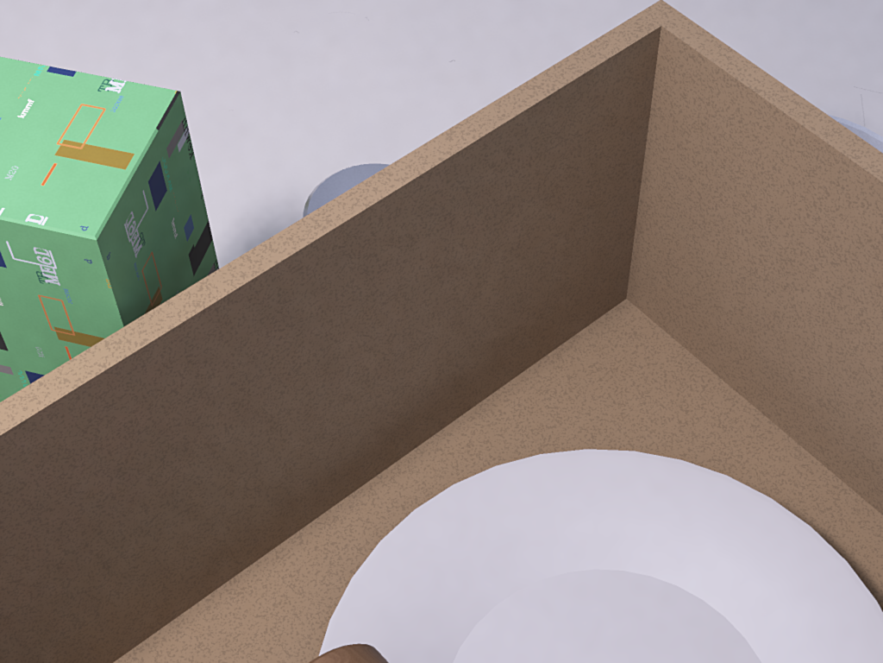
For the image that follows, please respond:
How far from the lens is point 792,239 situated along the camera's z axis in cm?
56.9

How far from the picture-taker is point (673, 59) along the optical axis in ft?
1.862

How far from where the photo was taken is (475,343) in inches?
24.49

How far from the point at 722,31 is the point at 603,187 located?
24.3cm

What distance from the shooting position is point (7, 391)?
0.546 metres

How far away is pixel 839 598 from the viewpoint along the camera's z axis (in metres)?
0.579

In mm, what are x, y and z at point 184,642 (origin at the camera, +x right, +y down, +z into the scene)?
(-103, 125, 592)

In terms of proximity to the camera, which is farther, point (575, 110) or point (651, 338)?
point (651, 338)

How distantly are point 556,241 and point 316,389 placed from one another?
0.125 m

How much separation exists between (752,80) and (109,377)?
0.256m

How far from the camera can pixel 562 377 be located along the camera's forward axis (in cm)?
66.7

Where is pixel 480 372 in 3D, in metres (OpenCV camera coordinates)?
(0.017, 0.018, 0.642)

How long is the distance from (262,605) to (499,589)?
0.097m

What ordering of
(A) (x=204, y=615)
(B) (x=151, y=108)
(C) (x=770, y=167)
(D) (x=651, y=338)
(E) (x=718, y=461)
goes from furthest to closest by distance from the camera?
(D) (x=651, y=338), (E) (x=718, y=461), (A) (x=204, y=615), (C) (x=770, y=167), (B) (x=151, y=108)

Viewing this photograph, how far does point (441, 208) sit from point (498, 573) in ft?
0.518

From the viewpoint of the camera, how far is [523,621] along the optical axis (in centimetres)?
59.0

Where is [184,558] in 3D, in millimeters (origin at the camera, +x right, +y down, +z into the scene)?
(-100, 88, 573)

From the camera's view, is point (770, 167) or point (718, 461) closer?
point (770, 167)

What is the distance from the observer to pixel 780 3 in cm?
82.5

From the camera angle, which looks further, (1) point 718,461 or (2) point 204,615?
(1) point 718,461

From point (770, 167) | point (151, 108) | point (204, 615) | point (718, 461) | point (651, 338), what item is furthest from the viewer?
point (651, 338)

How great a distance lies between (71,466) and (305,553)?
0.497 feet

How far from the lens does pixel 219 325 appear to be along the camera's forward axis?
49.3 centimetres
